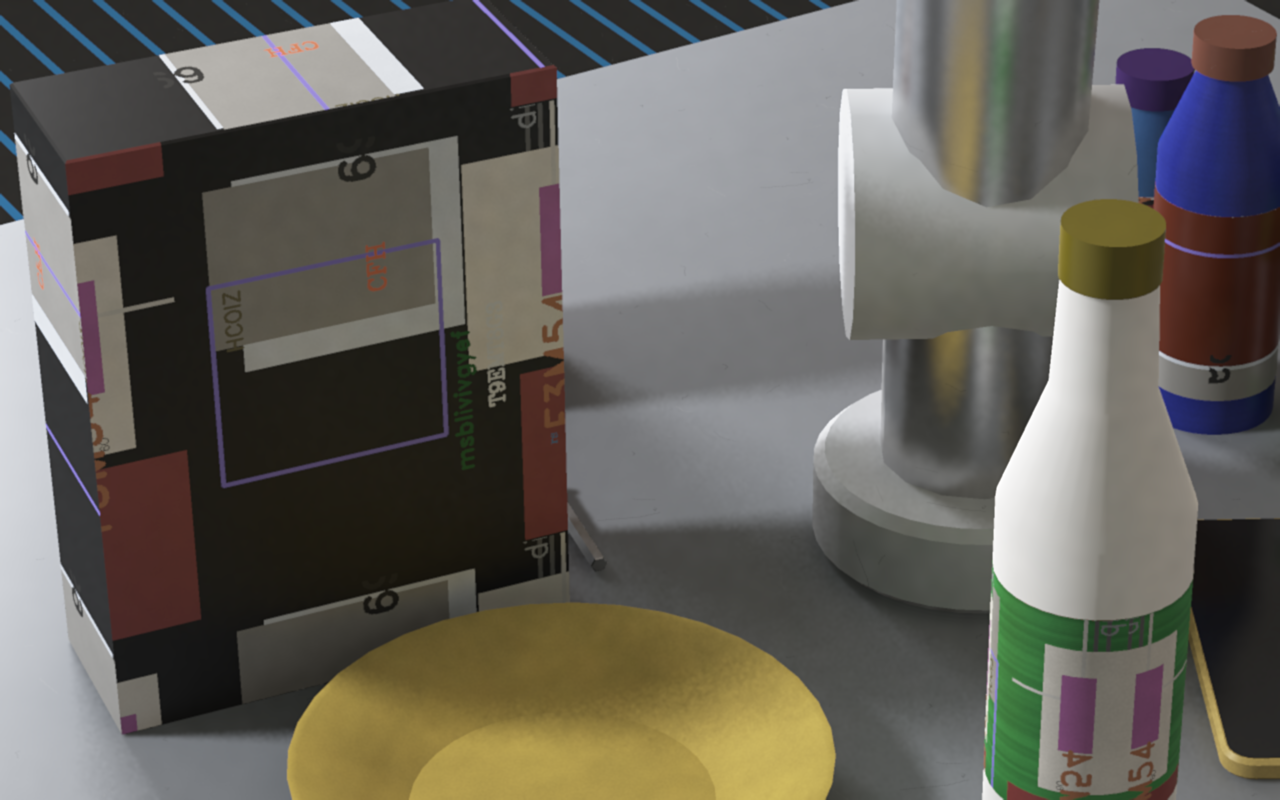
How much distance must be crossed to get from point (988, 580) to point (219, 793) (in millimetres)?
278

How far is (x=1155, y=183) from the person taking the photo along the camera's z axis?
1381 millimetres

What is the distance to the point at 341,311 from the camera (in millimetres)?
1198

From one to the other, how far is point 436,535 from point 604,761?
10.0cm

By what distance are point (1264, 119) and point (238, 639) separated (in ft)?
1.379

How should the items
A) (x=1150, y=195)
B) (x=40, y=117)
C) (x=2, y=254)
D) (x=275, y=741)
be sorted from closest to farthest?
(x=40, y=117), (x=275, y=741), (x=1150, y=195), (x=2, y=254)

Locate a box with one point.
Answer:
(297, 348)

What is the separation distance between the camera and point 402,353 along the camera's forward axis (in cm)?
121.5

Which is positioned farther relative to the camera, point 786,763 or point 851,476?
point 851,476

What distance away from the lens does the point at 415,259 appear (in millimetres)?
1200

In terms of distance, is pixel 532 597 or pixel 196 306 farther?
pixel 532 597

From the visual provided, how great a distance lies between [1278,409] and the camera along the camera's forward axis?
141.9cm

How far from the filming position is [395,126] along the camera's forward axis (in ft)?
3.853

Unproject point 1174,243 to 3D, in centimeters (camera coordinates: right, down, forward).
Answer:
(19.9, -5.8, 137.2)

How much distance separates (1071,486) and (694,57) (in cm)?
66.3

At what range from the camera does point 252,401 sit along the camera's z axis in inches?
47.24

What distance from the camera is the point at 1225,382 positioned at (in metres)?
1.391

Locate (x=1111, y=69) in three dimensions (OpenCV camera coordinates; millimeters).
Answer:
(215, -151, 1687)
